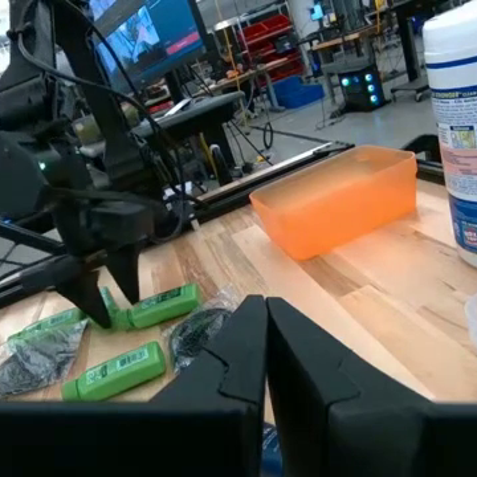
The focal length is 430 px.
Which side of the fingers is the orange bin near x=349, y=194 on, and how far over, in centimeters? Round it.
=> 13 centimeters to the right.
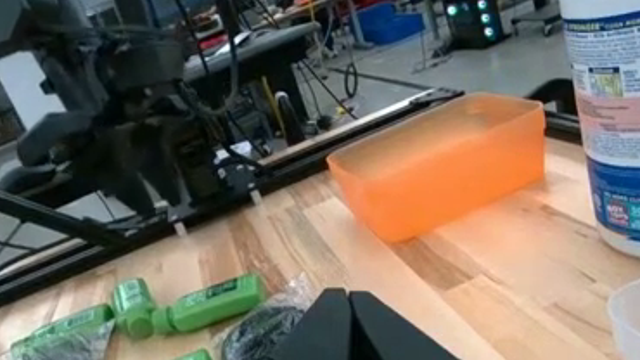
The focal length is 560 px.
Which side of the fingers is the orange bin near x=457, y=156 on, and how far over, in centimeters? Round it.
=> 13 centimeters to the right.
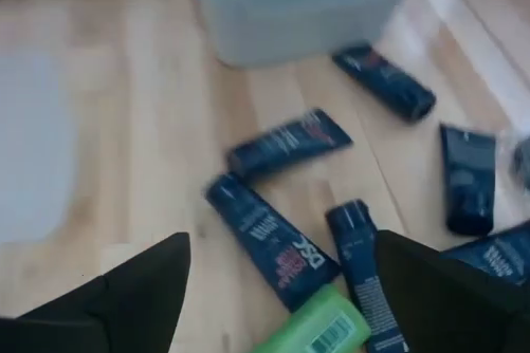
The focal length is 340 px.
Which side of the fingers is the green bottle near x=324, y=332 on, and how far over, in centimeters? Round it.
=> 3 centimeters to the right.
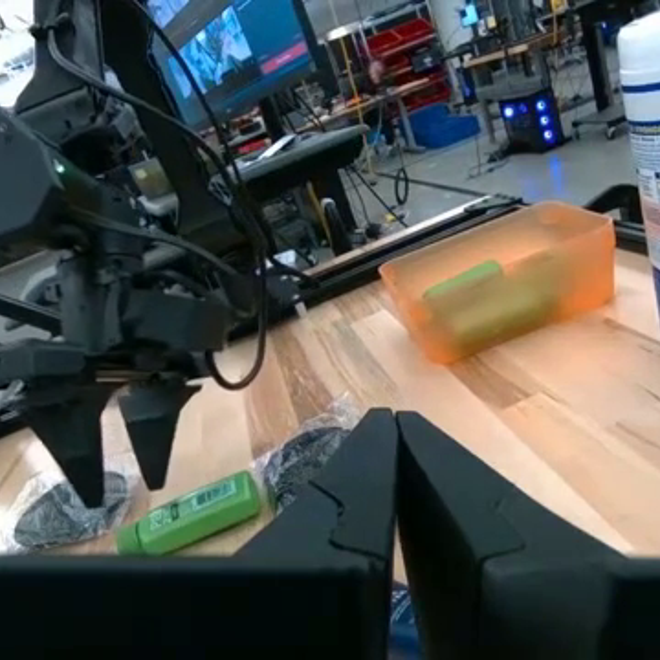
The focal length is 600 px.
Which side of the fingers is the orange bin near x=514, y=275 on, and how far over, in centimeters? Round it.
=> 13 centimeters to the right.
